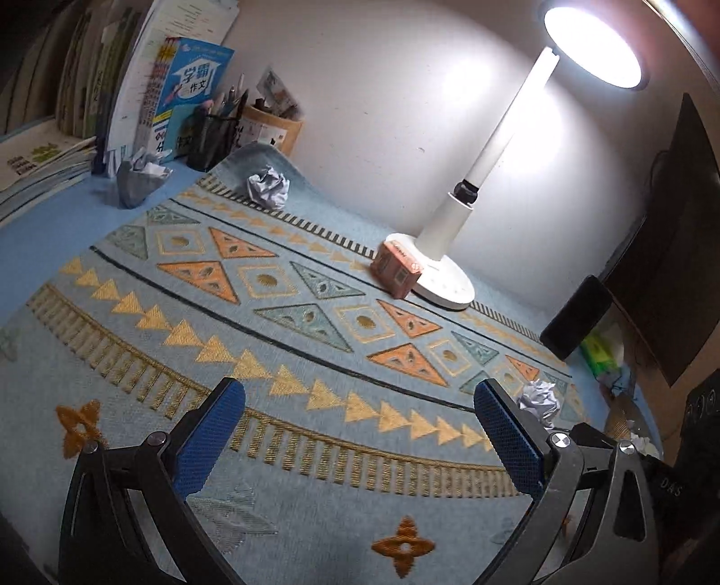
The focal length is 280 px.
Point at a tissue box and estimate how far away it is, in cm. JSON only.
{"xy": [396, 269], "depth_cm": 30.0}
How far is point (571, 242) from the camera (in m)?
0.42
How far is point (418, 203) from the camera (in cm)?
43.0
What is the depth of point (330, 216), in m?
0.40
